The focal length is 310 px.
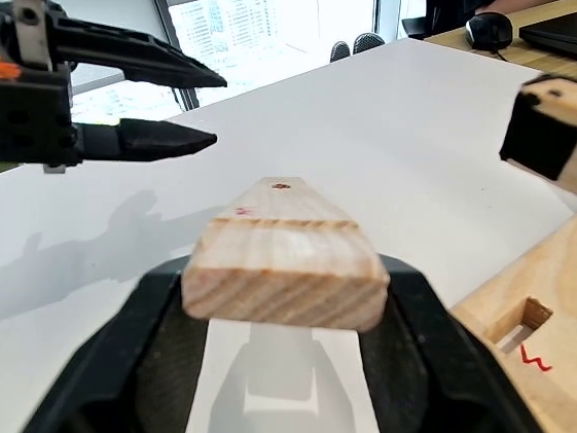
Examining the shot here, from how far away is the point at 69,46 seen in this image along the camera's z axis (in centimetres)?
13.8

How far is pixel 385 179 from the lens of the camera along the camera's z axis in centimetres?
29.3

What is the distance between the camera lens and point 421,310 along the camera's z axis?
0.062 metres

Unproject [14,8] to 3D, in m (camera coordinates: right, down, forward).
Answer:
(-0.098, -0.074, 0.112)

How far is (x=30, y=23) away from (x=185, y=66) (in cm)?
6.6

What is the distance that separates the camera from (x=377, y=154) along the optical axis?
325 millimetres

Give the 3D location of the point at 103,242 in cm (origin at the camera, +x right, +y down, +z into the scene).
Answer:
(-17.0, 2.4, 28.2)

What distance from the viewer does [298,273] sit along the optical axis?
0.205 feet

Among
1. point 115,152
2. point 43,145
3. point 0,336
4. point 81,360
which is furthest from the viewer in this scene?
point 0,336

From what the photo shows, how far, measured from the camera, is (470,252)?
22.0 cm

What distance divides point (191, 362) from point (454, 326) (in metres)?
0.059

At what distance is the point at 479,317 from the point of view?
159mm

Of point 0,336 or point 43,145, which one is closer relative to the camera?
point 43,145

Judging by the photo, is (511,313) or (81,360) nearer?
(81,360)

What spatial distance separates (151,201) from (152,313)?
285 mm

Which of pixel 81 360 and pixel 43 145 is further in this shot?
pixel 43 145

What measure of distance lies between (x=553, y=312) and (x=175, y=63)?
229 mm

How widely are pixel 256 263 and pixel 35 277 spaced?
290 millimetres

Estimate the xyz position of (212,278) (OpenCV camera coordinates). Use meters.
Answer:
(-0.016, 0.013, 0.063)

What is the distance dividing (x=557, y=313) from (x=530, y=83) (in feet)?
0.431

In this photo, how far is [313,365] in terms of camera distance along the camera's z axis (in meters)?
0.172

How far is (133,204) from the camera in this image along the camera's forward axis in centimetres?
32.2

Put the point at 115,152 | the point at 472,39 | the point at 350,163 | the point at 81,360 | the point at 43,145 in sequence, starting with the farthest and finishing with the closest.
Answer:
1. the point at 472,39
2. the point at 350,163
3. the point at 115,152
4. the point at 43,145
5. the point at 81,360
